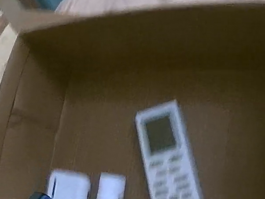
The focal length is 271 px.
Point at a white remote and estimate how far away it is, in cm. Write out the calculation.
Location: (171, 165)
Opposite edges: (144, 174), (195, 162)
Apparent size = sqrt((195 - 144)^2 + (174 - 162)^2) = 52 px
Actual size ≈ 4.8 cm
Distance = focal length * actual size / apparent size = 271 * 4.8 / 52 = 25.0 cm
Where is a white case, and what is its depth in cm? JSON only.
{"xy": [68, 190], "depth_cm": 26.9}
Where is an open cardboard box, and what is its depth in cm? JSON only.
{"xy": [163, 33], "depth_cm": 23.1}
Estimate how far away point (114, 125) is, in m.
0.296
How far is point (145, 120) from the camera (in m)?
0.264
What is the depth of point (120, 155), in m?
0.282
